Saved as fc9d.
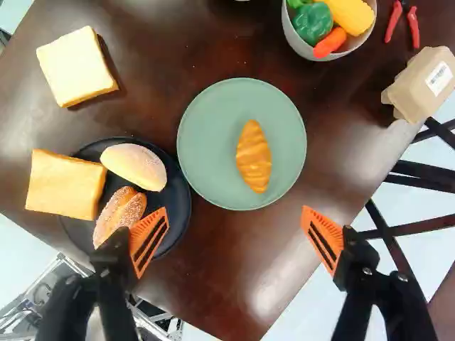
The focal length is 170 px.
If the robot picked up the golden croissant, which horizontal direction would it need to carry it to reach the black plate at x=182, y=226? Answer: Left.
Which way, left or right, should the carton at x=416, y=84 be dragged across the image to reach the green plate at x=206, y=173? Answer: Left.
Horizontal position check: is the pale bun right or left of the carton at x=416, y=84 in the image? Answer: Left.
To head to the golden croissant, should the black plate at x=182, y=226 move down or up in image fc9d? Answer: Up.
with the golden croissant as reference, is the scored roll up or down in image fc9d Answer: Down.
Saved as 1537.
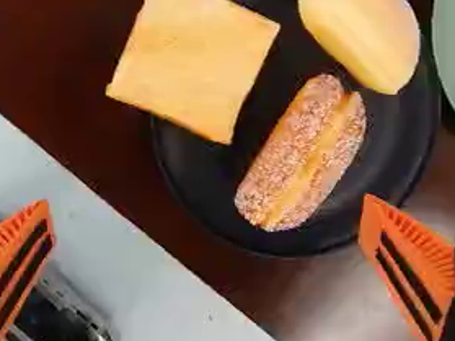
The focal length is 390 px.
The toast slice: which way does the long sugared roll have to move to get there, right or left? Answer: Left.
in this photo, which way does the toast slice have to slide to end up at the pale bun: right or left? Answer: Right.
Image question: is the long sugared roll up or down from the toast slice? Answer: Down.
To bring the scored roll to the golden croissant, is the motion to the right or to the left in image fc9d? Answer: Right.
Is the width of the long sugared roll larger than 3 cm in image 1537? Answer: Yep.
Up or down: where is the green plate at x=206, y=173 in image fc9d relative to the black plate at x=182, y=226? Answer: Up.
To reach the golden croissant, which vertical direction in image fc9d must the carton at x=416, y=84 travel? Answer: Down.
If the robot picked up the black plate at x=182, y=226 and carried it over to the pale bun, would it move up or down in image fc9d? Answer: Up.
